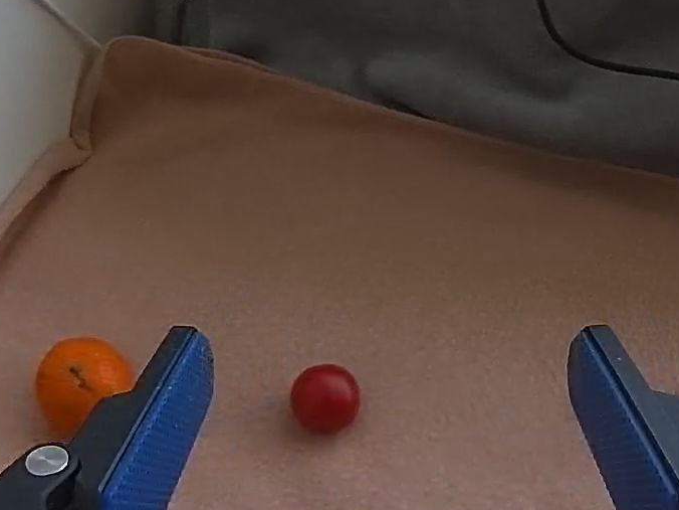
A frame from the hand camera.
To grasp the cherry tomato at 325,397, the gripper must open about 0.025 meters.
